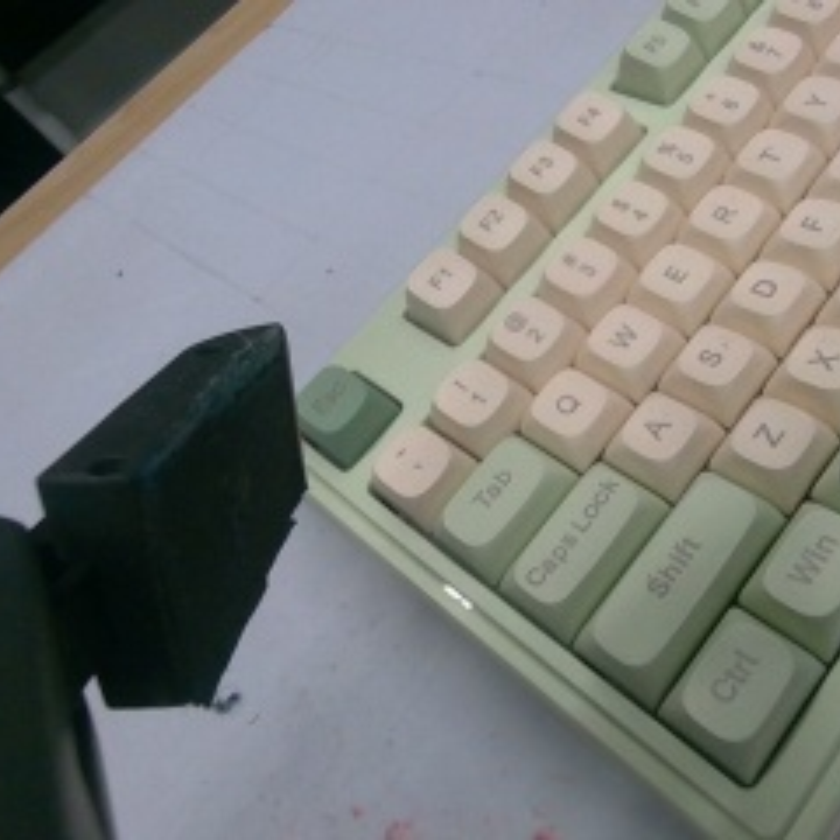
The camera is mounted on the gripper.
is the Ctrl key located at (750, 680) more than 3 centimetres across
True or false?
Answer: False
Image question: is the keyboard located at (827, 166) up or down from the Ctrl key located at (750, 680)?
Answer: up
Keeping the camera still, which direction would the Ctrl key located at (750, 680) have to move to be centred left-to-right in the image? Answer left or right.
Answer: left
